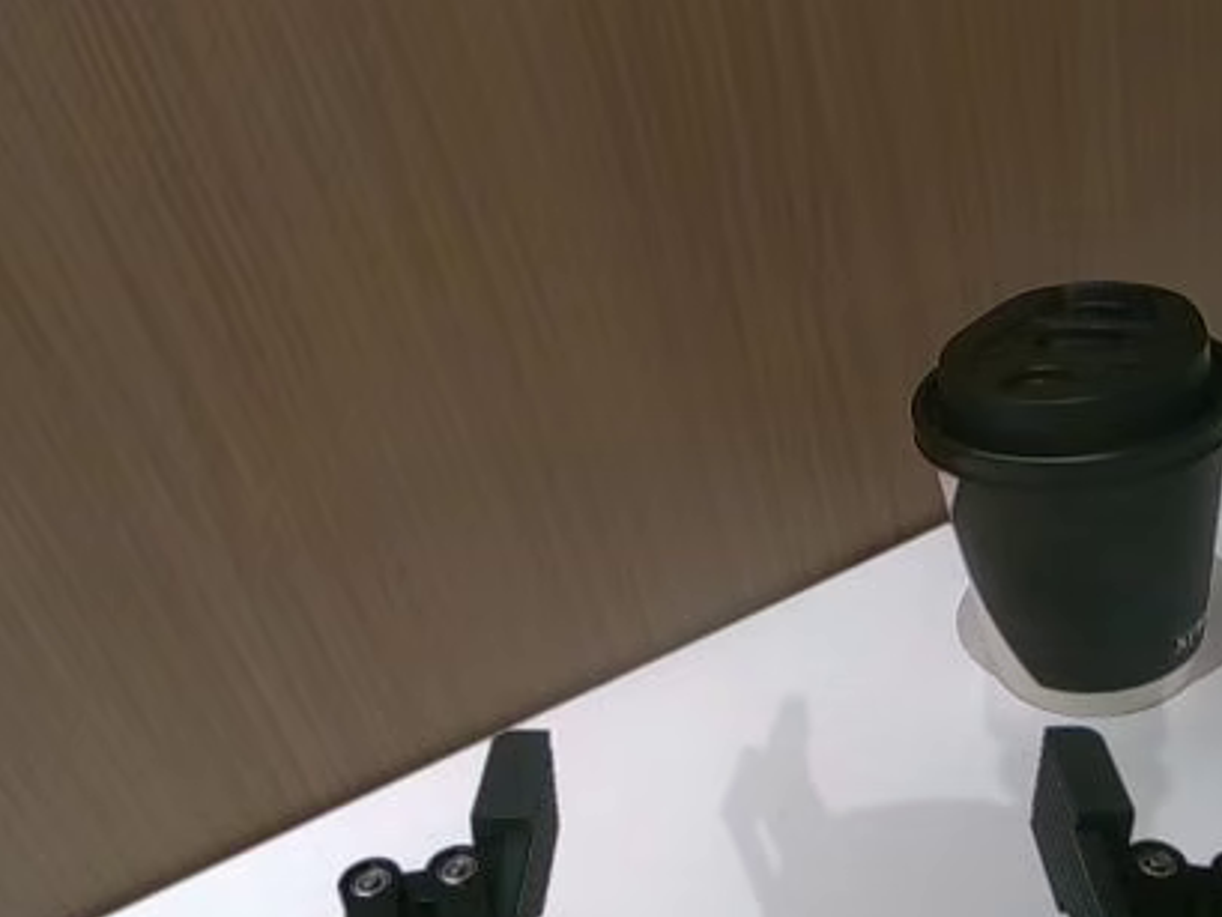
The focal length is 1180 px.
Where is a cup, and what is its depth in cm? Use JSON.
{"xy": [1077, 416], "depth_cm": 29.1}
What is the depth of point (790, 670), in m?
0.40
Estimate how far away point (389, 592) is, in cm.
37.3
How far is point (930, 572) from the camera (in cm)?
43.4
